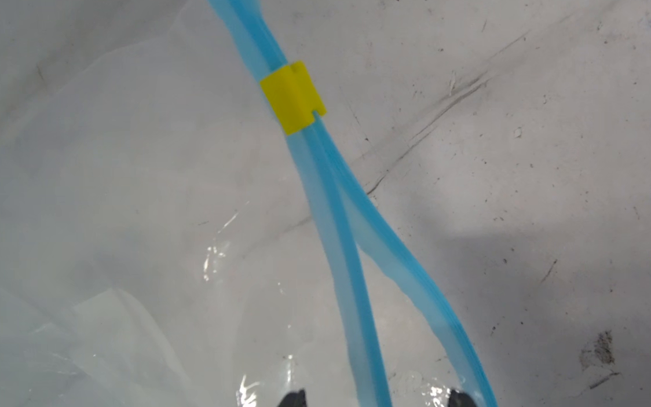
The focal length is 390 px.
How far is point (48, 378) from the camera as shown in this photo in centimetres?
24.0

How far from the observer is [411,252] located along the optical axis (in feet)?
0.623

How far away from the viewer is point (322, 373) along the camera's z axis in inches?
8.42

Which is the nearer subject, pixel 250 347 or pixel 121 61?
pixel 121 61

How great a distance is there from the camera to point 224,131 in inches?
7.51

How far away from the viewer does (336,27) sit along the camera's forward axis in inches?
6.76

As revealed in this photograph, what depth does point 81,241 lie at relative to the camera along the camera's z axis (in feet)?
0.710

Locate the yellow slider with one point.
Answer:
(292,96)

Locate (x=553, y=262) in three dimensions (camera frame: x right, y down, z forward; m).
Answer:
(0.113, 0.027, 0.179)

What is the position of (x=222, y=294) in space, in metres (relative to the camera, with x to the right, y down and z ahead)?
(-0.051, 0.044, 0.211)

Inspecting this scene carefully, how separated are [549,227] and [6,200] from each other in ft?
0.876

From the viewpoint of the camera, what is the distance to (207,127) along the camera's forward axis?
0.192 metres

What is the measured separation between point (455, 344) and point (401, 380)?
35 millimetres

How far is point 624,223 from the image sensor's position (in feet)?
0.555

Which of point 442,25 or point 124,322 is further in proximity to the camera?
point 124,322

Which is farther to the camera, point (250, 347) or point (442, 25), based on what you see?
point (250, 347)

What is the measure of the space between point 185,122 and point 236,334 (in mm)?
104
